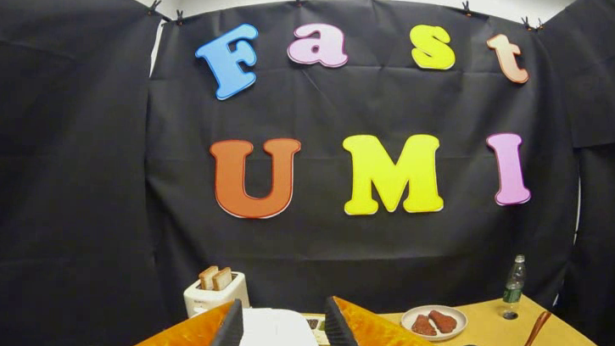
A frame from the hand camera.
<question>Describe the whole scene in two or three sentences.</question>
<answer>A black cloth backdrop decorated with large colorful letters spelling "Fast UMI" hangs behind a table. On the table are a white toaster holding two slices of bread, a plate with two dark brown pieces of food, and a bottle with a green label. The gripper's orange and black fingers reach in from the bottom of the view, with a white object between them.</answer>
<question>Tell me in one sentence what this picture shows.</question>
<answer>The picture shows a gripper's view of a tabletop with food and a toaster in front of a black curtain with colorful letters on it.</answer>
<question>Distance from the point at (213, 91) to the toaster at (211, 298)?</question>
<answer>76.9 cm</answer>
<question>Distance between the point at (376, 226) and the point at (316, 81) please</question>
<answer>56.9 cm</answer>
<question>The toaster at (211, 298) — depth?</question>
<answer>52.3 cm</answer>
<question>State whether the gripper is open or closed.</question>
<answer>The gripper is open.</answer>
